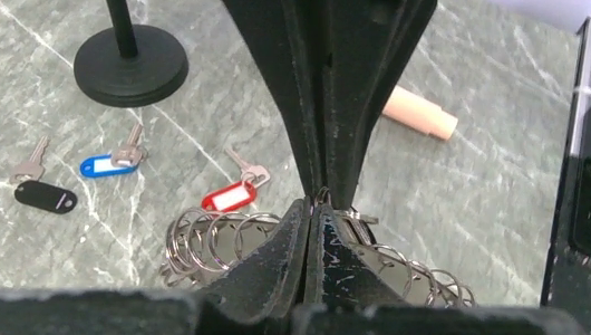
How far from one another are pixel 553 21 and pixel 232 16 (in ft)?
2.30

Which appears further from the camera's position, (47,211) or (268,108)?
(268,108)

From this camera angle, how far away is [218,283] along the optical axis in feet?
0.29

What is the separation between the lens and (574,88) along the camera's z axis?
0.56m

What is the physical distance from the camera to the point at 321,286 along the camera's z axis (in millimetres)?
84

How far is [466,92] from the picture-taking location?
1.755 feet

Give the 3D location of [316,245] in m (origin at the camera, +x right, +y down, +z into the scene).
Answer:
(0.005, 0.017, 0.107)

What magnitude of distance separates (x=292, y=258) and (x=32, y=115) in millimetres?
449

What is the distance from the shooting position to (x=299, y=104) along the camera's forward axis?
12.9 cm

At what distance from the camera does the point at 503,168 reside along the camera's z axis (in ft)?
1.56

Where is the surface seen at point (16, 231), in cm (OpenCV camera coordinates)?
(-22.1, 5.1, 40.1)

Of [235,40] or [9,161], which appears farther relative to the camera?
[235,40]

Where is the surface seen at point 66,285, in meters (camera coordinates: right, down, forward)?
(-0.172, 0.089, 0.379)

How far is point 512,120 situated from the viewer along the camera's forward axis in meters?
0.52

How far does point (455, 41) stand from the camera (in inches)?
23.03

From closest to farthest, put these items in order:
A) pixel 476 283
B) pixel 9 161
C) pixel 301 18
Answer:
1. pixel 301 18
2. pixel 476 283
3. pixel 9 161

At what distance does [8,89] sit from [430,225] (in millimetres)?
424

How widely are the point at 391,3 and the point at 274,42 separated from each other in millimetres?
30

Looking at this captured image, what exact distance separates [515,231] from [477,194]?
0.05m

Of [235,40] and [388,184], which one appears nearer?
[388,184]

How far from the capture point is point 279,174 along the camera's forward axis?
0.45 meters

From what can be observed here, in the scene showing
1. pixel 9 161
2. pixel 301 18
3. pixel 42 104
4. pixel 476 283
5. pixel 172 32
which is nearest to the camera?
pixel 301 18
